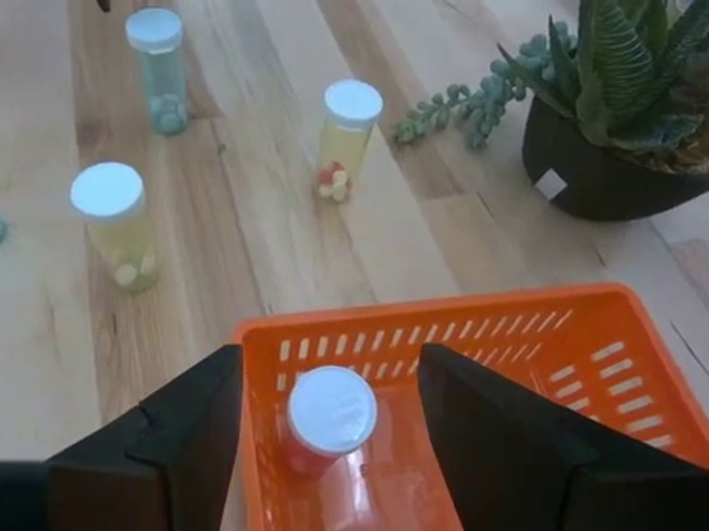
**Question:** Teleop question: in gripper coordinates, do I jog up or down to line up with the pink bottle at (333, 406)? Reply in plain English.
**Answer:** Go down.

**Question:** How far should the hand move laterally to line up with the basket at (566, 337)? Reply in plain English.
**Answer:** Just about 10.6 cm right.

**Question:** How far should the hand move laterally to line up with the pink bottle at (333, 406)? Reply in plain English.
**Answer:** Just about 0.4 cm right.

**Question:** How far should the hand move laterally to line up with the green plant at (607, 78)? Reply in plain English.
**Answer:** Just about 12.5 cm right.

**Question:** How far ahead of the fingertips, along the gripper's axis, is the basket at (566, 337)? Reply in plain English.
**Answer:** Roughly 8.6 cm ahead of the tips.

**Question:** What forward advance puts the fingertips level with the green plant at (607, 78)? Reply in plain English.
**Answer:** The green plant at (607, 78): 12.6 cm.

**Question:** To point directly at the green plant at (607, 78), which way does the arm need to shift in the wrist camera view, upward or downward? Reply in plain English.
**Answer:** Up, toward the green plant at (607, 78).

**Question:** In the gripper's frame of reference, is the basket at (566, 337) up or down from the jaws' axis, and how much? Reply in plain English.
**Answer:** Shift 4.0 cm down.

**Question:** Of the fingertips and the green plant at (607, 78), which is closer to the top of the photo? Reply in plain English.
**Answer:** The green plant at (607, 78) is closer to the top edge than the fingertips.

